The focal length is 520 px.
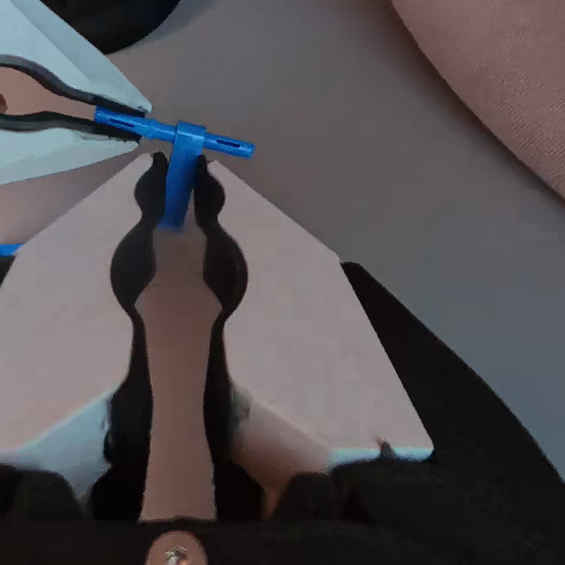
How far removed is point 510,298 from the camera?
0.170m

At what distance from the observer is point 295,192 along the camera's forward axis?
187 millimetres

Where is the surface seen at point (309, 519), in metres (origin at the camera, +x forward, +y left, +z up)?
(0.063, -0.002, -0.025)

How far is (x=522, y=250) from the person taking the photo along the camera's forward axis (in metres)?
0.174

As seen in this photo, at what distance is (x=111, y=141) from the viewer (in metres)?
0.128

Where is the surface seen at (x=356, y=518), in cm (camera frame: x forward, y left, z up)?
(6.7, -0.7, -2.6)

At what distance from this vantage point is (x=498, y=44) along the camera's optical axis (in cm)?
16.4

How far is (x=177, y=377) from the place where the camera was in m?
0.169

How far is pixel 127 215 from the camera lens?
101mm

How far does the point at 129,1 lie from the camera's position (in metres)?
0.207

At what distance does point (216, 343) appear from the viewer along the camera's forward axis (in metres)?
0.081

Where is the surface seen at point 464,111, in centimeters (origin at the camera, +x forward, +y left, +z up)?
(19.2, -6.1, 6.2)
